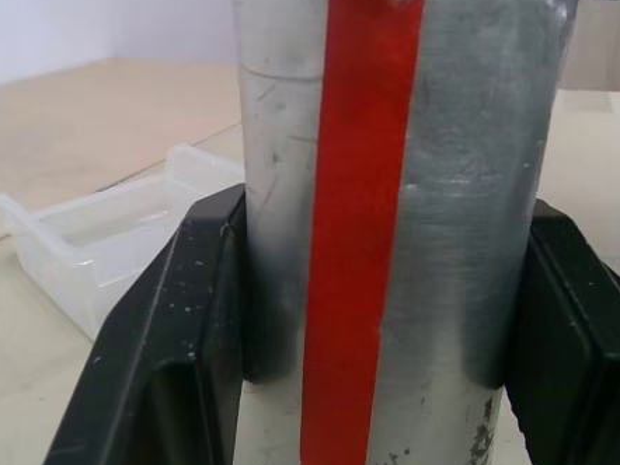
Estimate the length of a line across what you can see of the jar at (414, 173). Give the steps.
Real size ≈ 3.6 cm
Edges: (246, 177), (539, 171)
Size in the image = √((539 - 246)² + (177 - 171)²) = 293 px
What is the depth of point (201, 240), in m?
0.074
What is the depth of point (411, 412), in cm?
7.3
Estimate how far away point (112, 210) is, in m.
0.293
